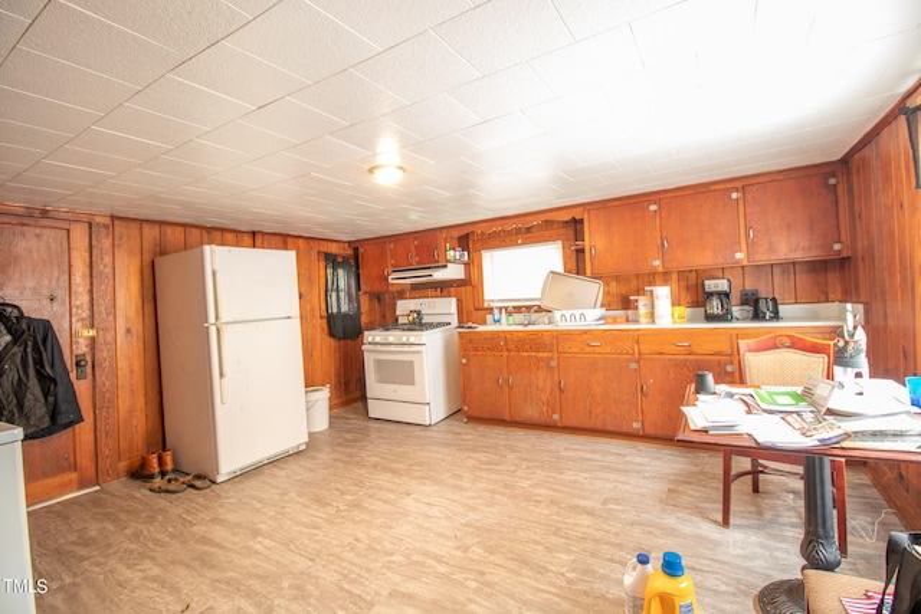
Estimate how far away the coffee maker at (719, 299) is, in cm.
338.9
